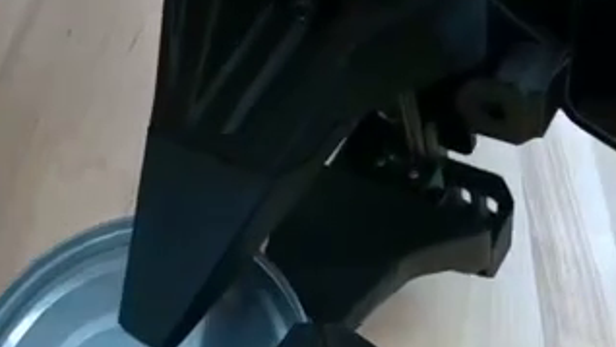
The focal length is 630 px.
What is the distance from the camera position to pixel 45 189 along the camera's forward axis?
7.30 inches

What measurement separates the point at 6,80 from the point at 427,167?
138 mm

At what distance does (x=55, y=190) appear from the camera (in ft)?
0.614

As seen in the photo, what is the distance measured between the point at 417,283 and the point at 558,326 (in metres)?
0.062

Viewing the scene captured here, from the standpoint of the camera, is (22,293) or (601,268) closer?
(22,293)

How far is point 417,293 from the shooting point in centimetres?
22.4

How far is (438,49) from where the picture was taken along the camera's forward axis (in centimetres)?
11.6

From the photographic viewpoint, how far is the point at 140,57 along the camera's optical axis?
236 millimetres

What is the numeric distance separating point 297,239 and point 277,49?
0.072 metres

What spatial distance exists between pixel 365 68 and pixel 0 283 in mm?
116

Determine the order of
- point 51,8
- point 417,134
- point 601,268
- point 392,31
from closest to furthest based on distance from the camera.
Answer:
point 392,31
point 417,134
point 51,8
point 601,268

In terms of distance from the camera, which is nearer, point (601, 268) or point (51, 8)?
point (51, 8)

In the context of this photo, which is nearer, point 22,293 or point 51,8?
point 22,293

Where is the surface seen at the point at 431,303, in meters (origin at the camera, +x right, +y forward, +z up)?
(0.043, 0.224, -0.046)

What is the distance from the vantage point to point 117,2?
0.813ft

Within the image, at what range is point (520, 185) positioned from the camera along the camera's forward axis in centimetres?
28.5

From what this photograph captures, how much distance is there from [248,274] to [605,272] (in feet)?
0.675

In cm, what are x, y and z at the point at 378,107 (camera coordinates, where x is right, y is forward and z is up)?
(1.2, 11.7, 1.1)

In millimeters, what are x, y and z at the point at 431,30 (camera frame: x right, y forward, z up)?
(20, 112, 24)

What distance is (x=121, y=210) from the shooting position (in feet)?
0.632

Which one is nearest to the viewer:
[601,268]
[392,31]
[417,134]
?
[392,31]

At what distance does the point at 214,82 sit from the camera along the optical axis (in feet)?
0.381
